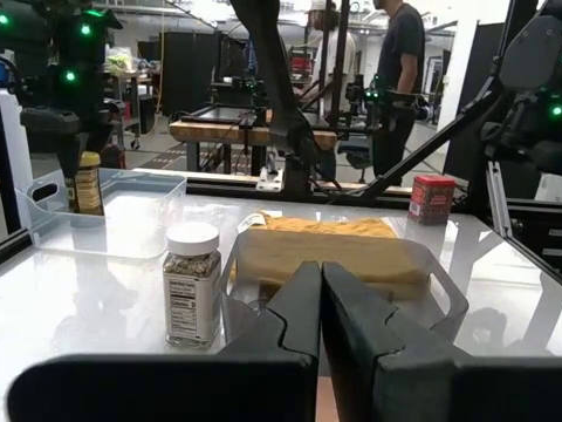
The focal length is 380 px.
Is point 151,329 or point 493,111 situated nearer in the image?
point 151,329

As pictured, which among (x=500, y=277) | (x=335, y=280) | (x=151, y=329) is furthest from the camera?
(x=500, y=277)

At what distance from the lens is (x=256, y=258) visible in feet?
1.466

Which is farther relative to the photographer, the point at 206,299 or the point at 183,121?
the point at 183,121

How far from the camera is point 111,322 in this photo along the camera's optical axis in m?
0.377

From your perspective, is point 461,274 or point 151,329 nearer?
point 151,329

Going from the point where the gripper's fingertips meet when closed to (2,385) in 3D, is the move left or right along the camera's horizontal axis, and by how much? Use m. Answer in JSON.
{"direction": "left", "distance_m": 0.230}

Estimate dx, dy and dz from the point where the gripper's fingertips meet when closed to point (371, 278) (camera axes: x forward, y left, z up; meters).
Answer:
(0.321, -0.091, -0.057)

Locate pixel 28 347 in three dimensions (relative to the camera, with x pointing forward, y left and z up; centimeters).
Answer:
(33.8, 22.5, -12.2)

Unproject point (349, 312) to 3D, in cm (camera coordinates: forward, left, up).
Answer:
(7.5, -1.4, -2.0)

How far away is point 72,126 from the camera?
45.0cm

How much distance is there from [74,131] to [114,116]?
112 millimetres

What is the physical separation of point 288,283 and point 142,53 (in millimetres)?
4185

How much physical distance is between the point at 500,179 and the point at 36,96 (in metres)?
0.760

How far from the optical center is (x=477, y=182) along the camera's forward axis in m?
0.732

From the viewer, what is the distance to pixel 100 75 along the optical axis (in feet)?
1.639

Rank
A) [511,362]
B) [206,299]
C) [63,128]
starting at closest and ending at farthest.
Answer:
[511,362], [206,299], [63,128]

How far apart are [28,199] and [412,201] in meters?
0.604

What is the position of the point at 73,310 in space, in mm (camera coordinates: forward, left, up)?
(392, 214, -102)

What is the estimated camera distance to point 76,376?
3.4 centimetres

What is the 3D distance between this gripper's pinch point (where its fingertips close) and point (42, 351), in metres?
0.332

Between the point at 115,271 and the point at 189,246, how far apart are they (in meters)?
0.211

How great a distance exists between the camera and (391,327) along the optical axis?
2.59 inches

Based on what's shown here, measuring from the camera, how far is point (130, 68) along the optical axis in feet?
12.285

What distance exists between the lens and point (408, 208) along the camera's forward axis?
0.762m

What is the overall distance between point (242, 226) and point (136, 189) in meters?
0.295

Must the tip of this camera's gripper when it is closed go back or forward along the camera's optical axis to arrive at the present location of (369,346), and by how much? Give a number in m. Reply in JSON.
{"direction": "back", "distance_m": 0.046}
